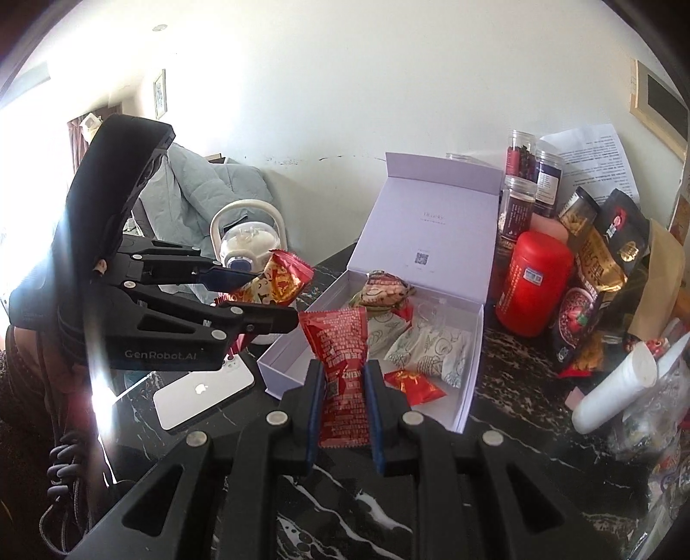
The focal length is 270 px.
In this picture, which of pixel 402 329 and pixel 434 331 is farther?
pixel 402 329

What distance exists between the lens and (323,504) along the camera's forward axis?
198 mm

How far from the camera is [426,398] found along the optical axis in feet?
0.85

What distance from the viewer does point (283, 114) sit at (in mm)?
720

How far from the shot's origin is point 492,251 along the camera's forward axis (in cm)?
37.0

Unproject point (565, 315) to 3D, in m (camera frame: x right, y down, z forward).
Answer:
(0.341, 0.027, 0.298)

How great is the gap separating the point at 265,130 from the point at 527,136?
84.7 centimetres

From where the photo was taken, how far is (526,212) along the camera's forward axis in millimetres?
334

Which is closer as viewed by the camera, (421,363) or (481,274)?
(421,363)

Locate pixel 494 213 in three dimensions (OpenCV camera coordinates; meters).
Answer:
(0.268, -0.150, 0.395)

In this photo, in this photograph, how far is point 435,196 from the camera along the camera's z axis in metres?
0.44

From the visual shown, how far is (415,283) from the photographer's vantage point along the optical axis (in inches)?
15.29

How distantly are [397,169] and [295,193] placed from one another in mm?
503

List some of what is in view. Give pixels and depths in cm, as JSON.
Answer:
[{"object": "red tin", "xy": [533, 289], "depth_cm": 31.7}, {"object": "gold-brown wrapped pastry", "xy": [384, 291], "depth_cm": 34.0}, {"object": "countertop", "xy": [535, 420], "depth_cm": 24.6}, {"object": "small red packet", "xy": [414, 386], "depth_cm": 27.3}, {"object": "plain red sachet", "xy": [343, 366], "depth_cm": 12.2}]

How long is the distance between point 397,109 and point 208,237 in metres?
0.70

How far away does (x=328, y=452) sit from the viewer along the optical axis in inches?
9.73

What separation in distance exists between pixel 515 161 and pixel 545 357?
357mm

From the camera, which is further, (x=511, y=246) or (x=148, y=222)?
(x=148, y=222)
